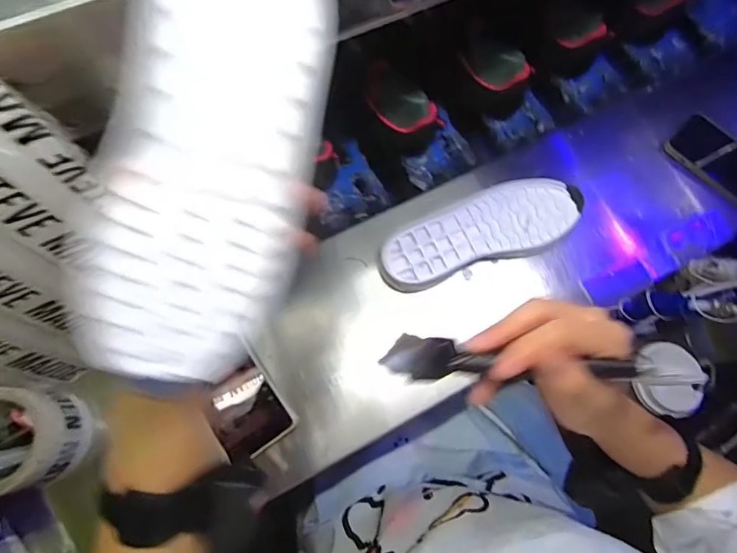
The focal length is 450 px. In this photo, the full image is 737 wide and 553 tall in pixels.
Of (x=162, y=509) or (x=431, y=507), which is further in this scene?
(x=431, y=507)

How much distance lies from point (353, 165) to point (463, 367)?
455 mm

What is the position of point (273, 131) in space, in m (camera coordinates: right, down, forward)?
(-0.050, -0.078, 0.251)

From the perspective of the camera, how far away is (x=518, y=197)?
579mm

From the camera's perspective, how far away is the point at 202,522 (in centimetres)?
31.6

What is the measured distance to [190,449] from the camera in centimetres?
33.8

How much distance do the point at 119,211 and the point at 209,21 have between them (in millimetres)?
106

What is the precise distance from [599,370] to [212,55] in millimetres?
268

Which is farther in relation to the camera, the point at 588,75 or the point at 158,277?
the point at 588,75

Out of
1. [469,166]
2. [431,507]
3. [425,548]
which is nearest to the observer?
[425,548]

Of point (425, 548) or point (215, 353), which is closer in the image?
point (215, 353)

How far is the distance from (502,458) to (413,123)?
1.459 ft

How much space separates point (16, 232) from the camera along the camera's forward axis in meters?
0.345

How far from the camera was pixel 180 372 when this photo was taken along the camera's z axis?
0.268m

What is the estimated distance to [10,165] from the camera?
0.302 metres

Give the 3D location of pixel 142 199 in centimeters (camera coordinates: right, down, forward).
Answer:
(-11.6, -4.0, 24.8)

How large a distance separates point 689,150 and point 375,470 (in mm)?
621

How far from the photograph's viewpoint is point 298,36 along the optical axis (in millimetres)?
251

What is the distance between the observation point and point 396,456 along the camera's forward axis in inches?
24.34

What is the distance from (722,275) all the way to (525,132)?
0.325 m

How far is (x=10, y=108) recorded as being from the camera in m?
0.279

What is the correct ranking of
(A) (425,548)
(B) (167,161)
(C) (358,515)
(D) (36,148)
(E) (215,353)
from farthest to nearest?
1. (C) (358,515)
2. (A) (425,548)
3. (D) (36,148)
4. (E) (215,353)
5. (B) (167,161)

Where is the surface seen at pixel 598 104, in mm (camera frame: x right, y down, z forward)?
(359, -268, 673)
